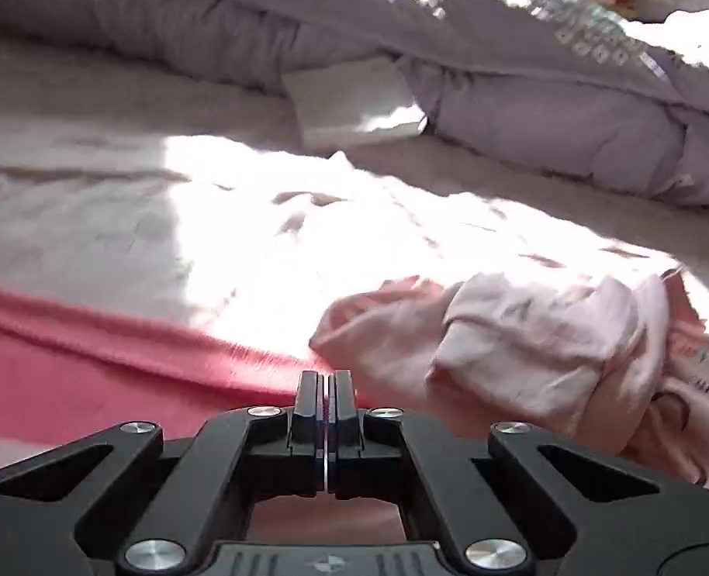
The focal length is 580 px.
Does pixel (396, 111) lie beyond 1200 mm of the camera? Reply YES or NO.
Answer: NO
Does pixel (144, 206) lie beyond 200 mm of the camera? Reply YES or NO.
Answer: YES
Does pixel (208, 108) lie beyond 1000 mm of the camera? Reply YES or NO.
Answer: NO
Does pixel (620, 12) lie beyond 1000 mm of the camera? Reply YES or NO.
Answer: YES
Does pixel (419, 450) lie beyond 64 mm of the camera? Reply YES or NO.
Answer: YES
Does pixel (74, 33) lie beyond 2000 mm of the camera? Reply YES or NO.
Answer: NO
